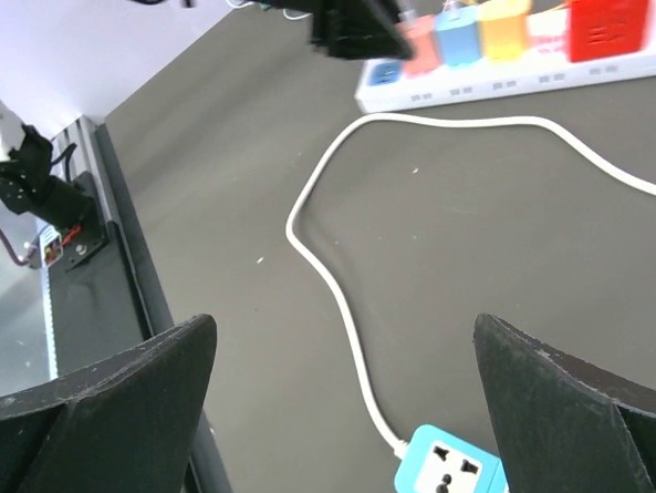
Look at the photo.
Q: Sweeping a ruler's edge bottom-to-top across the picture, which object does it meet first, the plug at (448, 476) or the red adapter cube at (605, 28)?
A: the plug
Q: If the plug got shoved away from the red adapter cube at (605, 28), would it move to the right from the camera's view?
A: no
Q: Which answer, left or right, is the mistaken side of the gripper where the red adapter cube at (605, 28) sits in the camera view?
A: left
